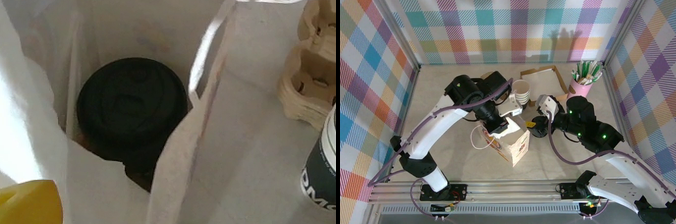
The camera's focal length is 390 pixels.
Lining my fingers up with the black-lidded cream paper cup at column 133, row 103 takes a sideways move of 0.08 m left.
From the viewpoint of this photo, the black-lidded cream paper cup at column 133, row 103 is 0.31 m away.
